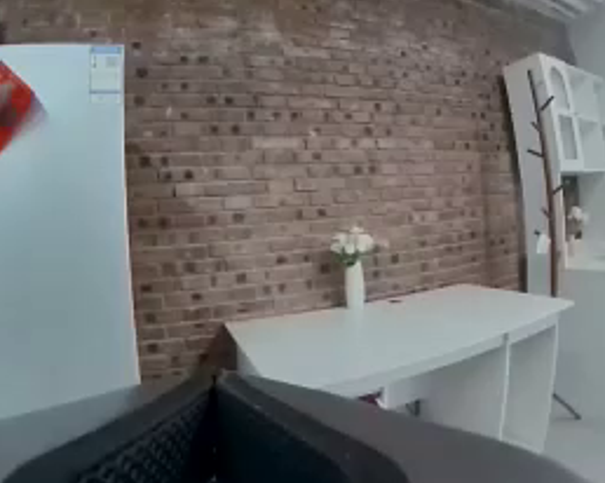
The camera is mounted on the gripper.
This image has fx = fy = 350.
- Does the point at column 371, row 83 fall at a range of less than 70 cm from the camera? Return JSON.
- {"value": false}
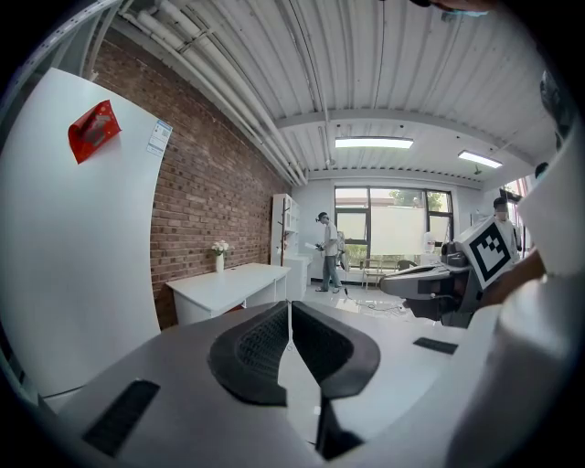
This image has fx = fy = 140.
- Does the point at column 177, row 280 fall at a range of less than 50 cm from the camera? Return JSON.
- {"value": false}
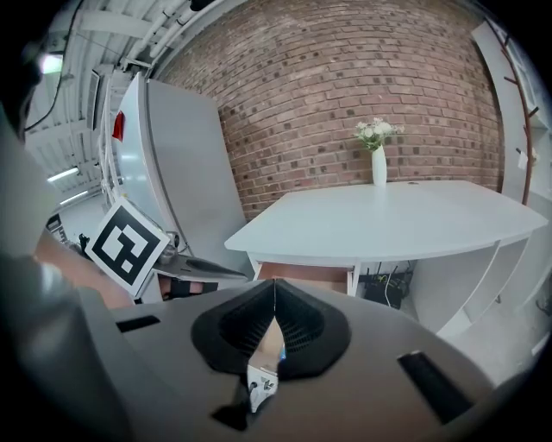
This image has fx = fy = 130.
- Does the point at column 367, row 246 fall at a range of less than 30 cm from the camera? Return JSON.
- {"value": true}
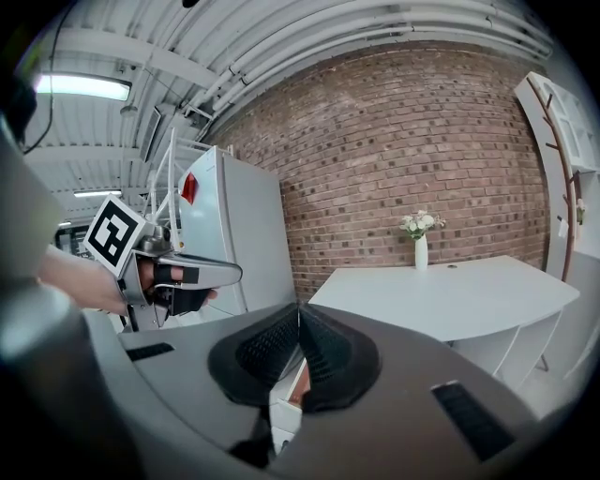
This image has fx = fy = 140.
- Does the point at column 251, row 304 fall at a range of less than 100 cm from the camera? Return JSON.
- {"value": true}
